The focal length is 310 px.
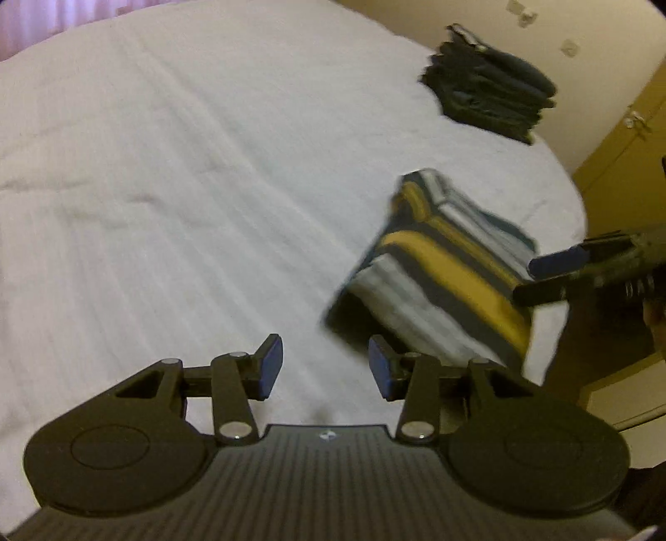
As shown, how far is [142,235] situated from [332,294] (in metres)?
0.201

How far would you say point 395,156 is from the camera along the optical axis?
18.09 inches

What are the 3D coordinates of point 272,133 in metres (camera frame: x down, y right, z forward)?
(-0.197, -0.083, 0.403)

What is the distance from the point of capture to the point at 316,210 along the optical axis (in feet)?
1.145

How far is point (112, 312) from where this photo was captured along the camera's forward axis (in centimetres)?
22.3

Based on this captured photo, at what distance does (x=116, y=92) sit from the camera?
0.375 meters

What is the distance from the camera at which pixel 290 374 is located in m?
0.248

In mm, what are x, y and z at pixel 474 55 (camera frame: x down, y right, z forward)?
(-525, 344, 552)

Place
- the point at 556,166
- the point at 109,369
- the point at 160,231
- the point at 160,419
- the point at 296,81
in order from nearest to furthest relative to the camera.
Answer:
the point at 160,419 < the point at 109,369 < the point at 160,231 < the point at 296,81 < the point at 556,166

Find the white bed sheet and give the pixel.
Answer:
[187, 187]

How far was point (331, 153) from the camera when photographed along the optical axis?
1.355 feet

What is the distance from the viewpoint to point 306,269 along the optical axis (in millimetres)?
305

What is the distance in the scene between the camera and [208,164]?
1.116 ft

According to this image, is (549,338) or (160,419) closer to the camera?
(160,419)

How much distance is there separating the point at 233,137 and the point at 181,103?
131mm

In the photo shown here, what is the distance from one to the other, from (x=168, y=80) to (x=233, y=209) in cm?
35.1

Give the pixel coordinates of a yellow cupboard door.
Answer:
(624, 145)

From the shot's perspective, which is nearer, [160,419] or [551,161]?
[160,419]

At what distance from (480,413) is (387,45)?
3.783 feet
